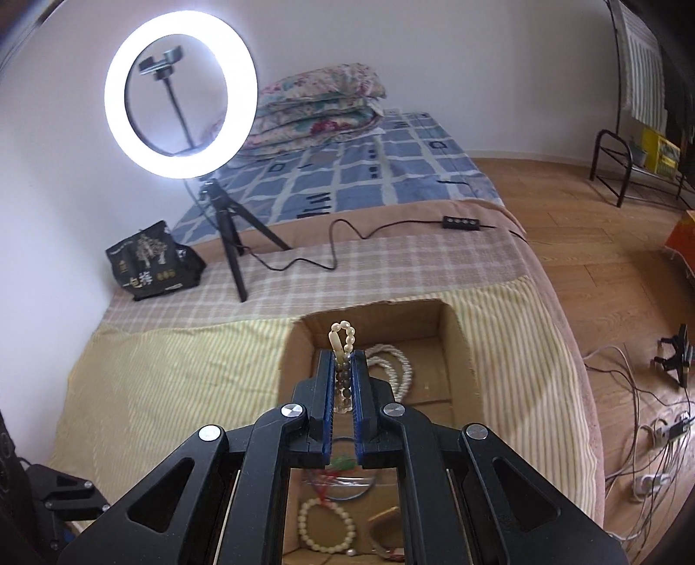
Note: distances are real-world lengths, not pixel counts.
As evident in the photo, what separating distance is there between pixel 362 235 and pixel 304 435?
416 mm

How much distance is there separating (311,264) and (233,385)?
0.745 ft

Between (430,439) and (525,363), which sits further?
(525,363)

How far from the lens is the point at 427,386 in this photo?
0.837ft

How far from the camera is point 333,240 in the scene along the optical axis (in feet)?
1.542

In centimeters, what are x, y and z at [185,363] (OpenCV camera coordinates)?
(-24.3, 11.6, 35.3)

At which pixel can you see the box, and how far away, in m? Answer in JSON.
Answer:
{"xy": [295, 352], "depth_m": 0.272}

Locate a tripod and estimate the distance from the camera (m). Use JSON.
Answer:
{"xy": [226, 221], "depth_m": 0.385}

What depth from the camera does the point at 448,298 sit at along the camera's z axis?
12.86 inches

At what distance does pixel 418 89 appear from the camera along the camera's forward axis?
42.87 inches

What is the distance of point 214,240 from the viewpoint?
58.5 centimetres

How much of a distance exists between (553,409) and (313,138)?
1102mm

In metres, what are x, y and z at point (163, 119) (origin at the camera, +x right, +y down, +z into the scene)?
(-0.658, -0.626, 0.676)

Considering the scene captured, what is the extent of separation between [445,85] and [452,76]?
0.074 meters

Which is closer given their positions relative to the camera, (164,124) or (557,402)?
(557,402)

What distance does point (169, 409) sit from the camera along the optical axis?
0.299 m

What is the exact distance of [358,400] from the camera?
0.085 meters

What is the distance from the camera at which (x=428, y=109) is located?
3.840 ft

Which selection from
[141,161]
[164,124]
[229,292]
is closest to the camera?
[141,161]

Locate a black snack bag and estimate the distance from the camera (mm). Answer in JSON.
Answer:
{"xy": [152, 260], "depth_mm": 445}
